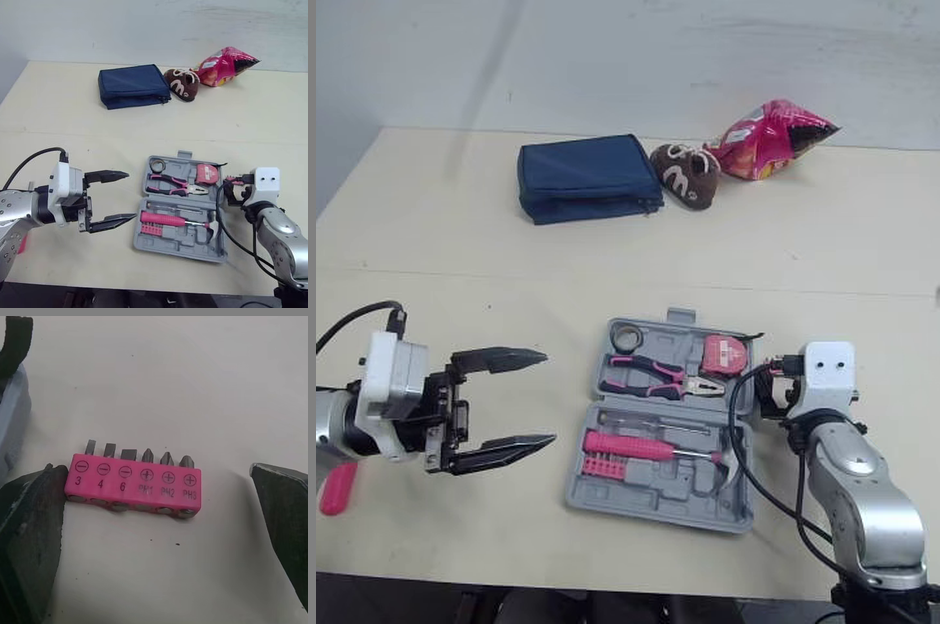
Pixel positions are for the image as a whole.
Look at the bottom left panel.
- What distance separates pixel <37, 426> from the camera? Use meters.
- 0.106 meters
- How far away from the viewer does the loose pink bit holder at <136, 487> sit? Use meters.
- 0.092 meters
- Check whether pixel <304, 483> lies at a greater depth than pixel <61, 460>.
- no
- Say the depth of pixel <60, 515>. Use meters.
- 0.090 meters
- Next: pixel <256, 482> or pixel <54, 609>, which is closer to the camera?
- pixel <54, 609>
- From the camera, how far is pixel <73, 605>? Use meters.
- 0.078 meters
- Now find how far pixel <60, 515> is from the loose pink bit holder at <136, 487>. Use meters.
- 0.028 meters
